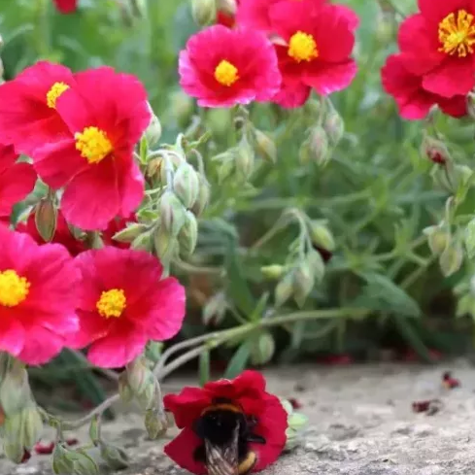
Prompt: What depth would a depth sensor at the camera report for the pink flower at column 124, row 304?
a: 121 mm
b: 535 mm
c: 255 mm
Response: c

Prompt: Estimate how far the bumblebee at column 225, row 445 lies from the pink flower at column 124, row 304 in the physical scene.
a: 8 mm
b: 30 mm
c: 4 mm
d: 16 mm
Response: b

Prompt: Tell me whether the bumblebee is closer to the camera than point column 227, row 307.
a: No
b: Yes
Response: b

